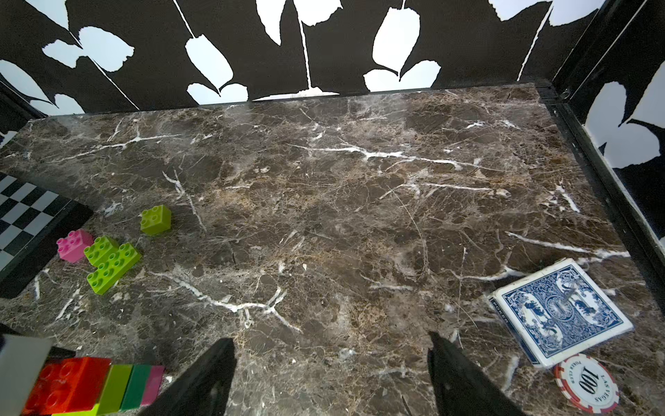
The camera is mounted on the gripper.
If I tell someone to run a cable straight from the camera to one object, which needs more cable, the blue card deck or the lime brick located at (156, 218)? The lime brick
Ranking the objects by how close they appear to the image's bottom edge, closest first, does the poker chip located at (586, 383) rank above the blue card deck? Yes
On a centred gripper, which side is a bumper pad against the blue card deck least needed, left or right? Left
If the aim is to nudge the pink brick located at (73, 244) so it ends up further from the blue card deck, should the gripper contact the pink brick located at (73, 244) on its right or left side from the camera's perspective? Right
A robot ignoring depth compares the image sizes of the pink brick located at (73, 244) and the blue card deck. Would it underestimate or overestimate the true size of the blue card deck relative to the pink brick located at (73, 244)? Overestimate
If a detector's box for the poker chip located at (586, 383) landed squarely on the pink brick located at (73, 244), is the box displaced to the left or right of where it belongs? Left
